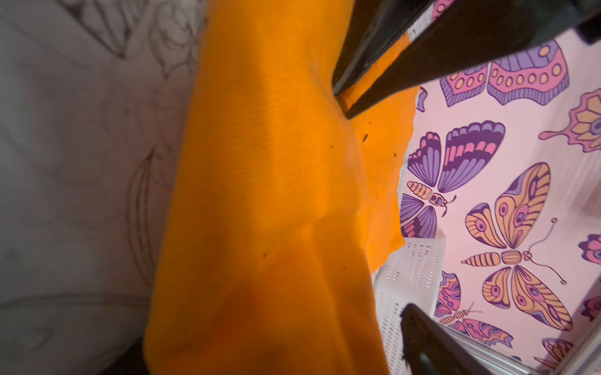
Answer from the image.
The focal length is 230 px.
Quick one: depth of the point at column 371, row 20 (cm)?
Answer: 8.6 centimeters.
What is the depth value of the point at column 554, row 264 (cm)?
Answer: 49.2 centimeters.
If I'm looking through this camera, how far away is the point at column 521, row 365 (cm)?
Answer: 59.9 centimeters.
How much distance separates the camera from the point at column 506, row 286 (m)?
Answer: 0.556 meters.
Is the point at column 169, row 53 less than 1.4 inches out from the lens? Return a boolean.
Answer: False
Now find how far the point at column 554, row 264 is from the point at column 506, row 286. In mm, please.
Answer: 101 millimeters.
